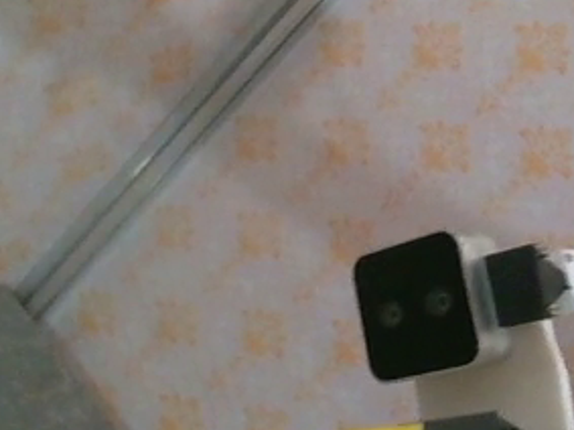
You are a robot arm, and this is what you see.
What depth does the camera see the surface at (335, 209) at? Measure in millimetres. Roughly is fine. 752 millimetres
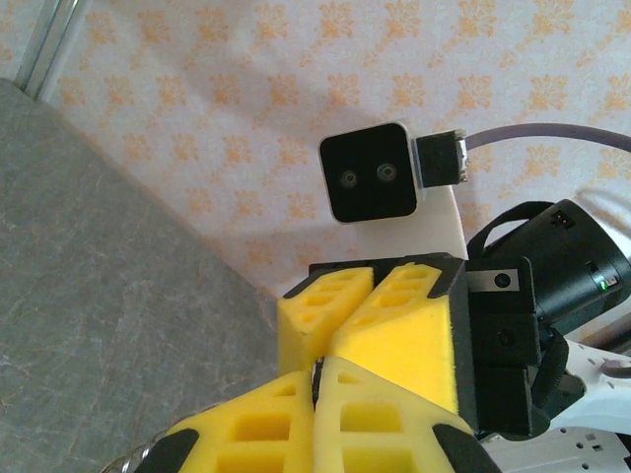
What depth does the camera see the surface at (115, 101) at? Measure in millimetres. Roughly is fine. 657 millimetres
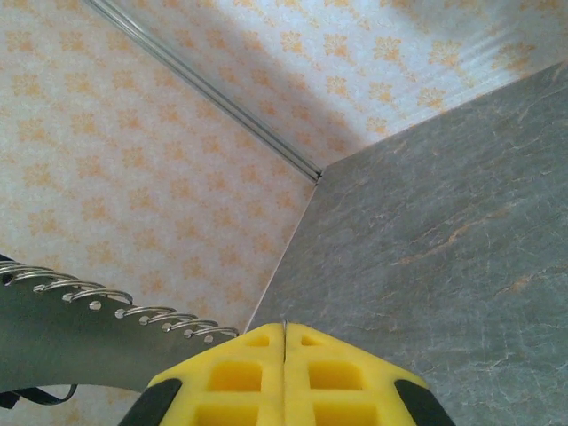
What depth does the camera see the surface at (394, 198) at? Measure in millimetres. Roughly is fine. 606 millimetres
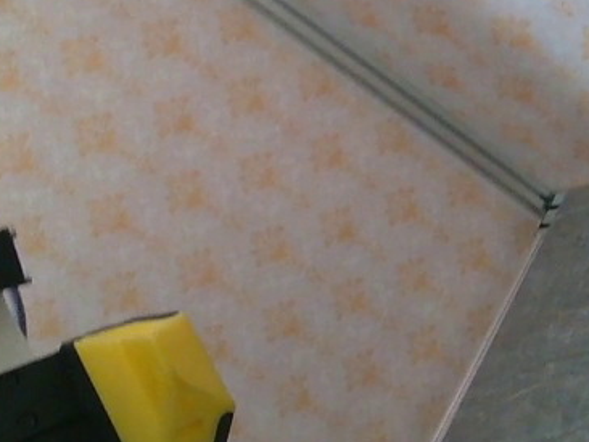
What depth does the camera see the surface at (512, 84) at? Measure in millimetres. Roughly is fine. 700 millimetres
